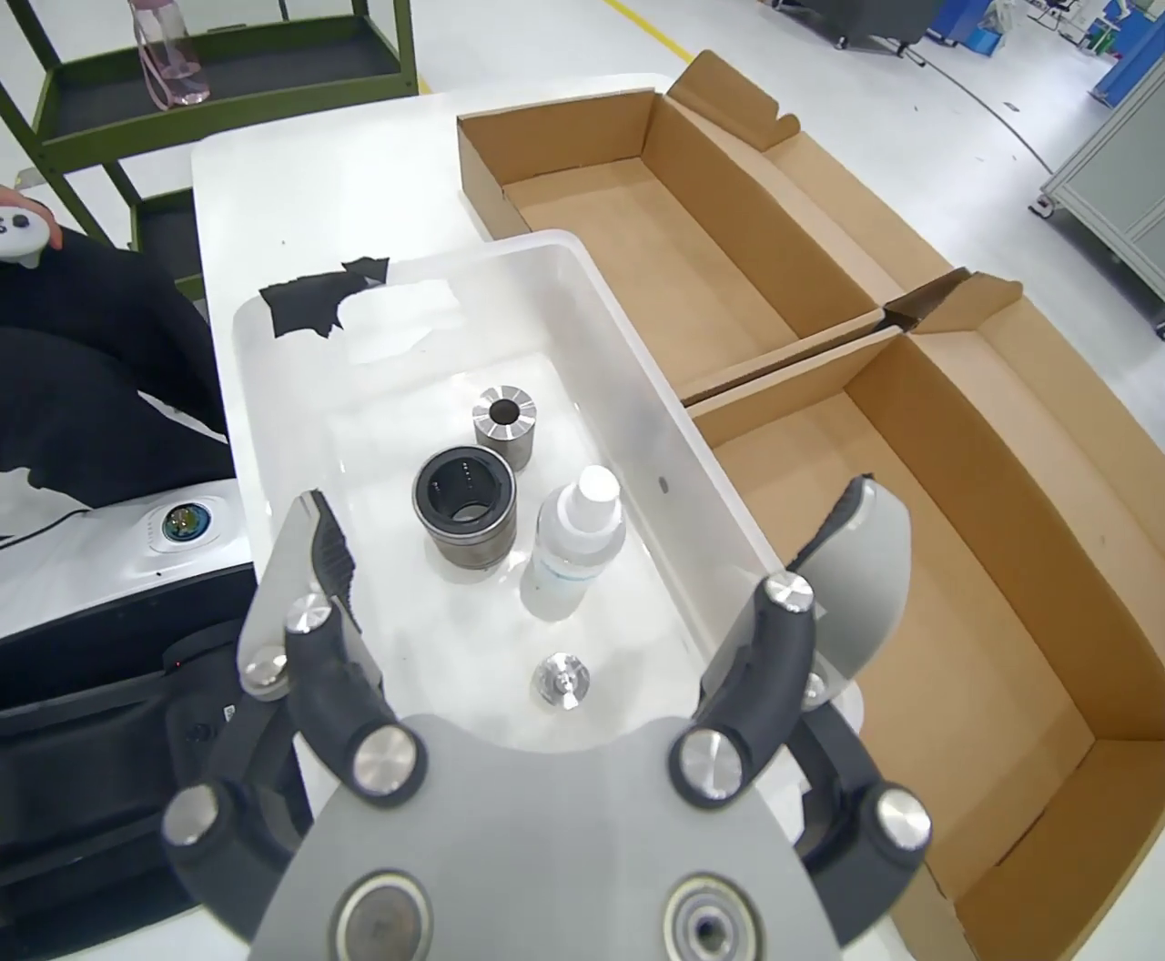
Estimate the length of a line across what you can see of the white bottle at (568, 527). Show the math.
Physical span: about 3.7 cm
Edge pixels: (541, 506), (610, 561)
Span in pixels = sqrt((610 - 541)^2 + (561 - 506)^2) = 88 px
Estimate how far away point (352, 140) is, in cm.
44.6
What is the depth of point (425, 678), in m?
0.24
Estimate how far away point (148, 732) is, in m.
0.45
